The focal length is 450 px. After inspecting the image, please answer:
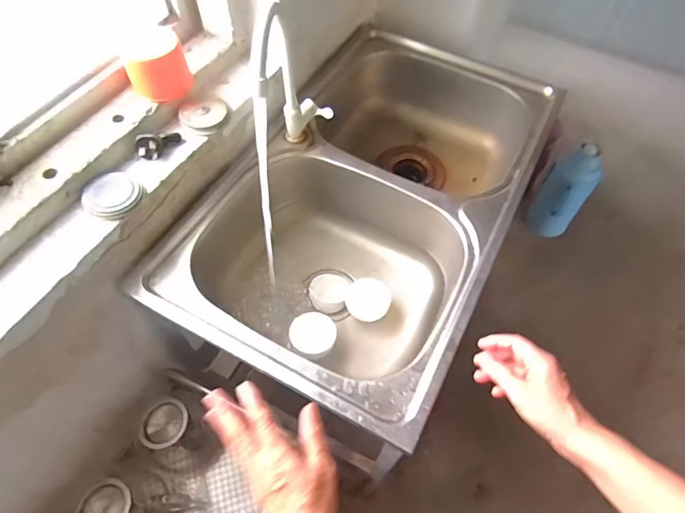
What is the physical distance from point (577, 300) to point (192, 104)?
150.5 cm

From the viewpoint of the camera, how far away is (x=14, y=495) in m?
0.754

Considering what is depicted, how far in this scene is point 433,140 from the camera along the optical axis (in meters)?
1.081

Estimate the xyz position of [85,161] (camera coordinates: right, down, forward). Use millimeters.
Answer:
(-369, -138, 660)

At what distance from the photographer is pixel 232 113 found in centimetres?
76.6

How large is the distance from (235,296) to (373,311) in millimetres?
251

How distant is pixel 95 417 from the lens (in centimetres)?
74.8

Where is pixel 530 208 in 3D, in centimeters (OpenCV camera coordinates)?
(68.9, -17.5, 161.2)

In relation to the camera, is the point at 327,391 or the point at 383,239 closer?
the point at 327,391

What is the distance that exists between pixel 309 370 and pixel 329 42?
2.217ft

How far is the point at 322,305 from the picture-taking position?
2.686 ft

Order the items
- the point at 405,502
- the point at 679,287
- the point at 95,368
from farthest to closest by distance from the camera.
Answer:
the point at 679,287
the point at 405,502
the point at 95,368

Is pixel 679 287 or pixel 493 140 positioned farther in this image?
pixel 679 287

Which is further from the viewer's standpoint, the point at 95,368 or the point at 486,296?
the point at 486,296

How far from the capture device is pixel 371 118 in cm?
109.4

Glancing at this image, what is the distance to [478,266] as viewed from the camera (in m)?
0.706

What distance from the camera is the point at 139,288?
26.49 inches

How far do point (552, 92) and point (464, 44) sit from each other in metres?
0.298

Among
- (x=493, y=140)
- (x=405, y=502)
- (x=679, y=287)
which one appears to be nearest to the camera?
(x=493, y=140)

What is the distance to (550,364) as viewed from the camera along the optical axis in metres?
0.455

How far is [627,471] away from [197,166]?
68.9cm

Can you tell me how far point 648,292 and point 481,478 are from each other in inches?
37.40

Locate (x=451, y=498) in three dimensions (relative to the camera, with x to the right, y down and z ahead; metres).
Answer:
(0.318, 0.703, 1.294)
